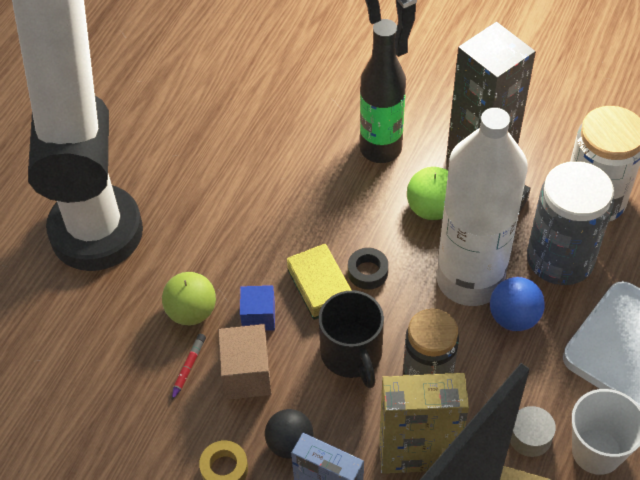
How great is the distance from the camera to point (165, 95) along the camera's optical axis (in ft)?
5.479

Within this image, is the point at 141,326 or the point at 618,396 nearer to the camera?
the point at 618,396

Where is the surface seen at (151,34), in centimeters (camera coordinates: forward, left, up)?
(174.2, 25.7, 31.4)

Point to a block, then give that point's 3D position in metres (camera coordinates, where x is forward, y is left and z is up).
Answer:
[257,306], at (1.411, 0.077, -0.082)

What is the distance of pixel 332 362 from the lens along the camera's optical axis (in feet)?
4.534

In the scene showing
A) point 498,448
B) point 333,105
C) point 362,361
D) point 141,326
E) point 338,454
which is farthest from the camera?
point 333,105

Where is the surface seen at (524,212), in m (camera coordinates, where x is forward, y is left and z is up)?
(1.535, -0.275, 0.037)

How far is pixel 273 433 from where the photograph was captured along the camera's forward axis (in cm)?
130.3

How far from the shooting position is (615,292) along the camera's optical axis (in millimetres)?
1456

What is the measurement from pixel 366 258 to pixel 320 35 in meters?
0.420

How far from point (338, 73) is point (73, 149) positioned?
1.654ft

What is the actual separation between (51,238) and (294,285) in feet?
1.058

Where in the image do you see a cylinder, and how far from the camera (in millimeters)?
(533, 431), 1318 millimeters

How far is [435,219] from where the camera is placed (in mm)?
1508

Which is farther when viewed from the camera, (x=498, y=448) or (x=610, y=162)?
(x=610, y=162)

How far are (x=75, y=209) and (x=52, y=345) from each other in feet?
0.569

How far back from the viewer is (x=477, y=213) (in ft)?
4.240

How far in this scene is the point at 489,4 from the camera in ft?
5.785

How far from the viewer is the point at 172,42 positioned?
173.1 cm
